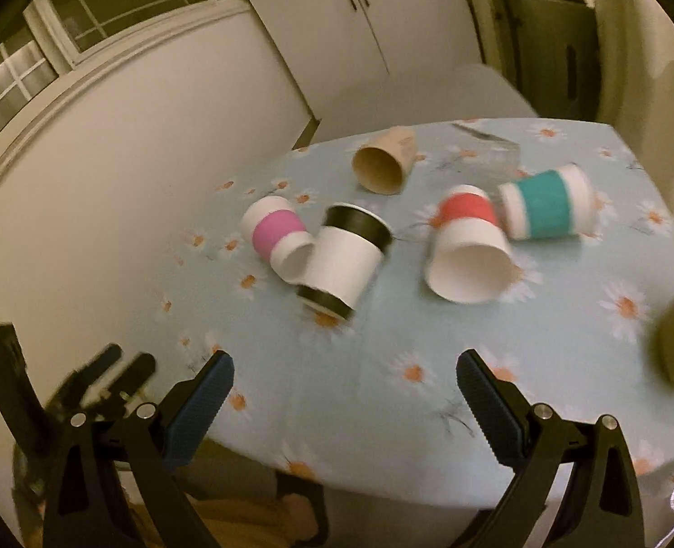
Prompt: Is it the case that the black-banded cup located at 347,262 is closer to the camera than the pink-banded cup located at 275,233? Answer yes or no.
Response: yes

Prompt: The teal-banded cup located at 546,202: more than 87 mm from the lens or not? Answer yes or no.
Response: yes

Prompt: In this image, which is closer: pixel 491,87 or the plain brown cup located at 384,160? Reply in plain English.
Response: The plain brown cup located at 384,160 sits closer.

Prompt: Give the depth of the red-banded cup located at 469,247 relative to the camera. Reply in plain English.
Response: Approximately 178 mm.

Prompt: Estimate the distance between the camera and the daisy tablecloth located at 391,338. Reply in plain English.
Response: Maybe 238 mm.

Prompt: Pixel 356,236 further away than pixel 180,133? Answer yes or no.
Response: no

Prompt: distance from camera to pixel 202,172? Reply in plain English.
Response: Estimated at 845 mm.

